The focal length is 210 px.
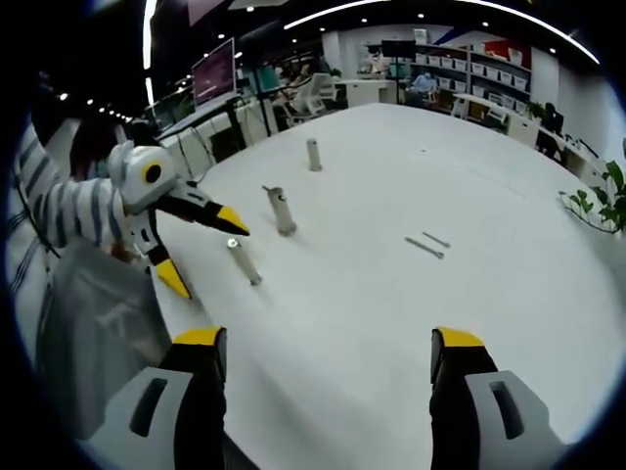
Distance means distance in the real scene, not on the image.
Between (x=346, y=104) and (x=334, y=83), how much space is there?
1.512 feet

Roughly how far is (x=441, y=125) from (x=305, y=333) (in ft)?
2.587

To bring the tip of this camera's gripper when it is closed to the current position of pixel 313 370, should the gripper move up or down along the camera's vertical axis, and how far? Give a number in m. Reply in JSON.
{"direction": "down", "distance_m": 0.051}

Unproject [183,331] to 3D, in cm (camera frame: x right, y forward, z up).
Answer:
(-16.5, 18.8, -10.9)

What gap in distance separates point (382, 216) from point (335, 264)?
0.102 metres

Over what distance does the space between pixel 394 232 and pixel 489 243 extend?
0.462 ft

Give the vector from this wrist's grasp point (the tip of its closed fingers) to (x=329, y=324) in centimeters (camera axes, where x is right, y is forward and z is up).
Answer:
(0.2, 5.9, -1.8)

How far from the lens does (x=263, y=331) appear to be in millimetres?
186

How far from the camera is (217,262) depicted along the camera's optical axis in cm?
25.9

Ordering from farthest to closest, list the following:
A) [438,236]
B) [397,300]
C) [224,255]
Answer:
[224,255] → [438,236] → [397,300]

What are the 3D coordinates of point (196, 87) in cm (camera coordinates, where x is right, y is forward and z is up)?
(-55.9, 60.1, 67.2)

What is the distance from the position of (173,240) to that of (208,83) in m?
0.686

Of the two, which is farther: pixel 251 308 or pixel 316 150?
pixel 316 150

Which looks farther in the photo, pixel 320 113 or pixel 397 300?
pixel 320 113

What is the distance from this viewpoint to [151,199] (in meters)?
0.181

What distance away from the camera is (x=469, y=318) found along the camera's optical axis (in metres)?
0.159

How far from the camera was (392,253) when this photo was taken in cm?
23.2

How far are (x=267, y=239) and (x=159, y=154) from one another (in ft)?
0.595

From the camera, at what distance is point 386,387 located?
0.134 meters

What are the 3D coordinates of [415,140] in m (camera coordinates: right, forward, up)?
(0.250, 0.475, 0.268)

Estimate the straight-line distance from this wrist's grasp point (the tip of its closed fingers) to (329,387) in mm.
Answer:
64

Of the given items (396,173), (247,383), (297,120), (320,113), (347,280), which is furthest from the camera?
(297,120)

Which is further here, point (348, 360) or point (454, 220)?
point (454, 220)

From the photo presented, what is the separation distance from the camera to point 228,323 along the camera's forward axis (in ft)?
0.637

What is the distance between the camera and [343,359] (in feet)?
0.520

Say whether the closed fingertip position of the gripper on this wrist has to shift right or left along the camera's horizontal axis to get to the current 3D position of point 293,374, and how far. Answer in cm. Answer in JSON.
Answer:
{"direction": "left", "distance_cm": 2.9}

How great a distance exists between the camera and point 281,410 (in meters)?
0.129
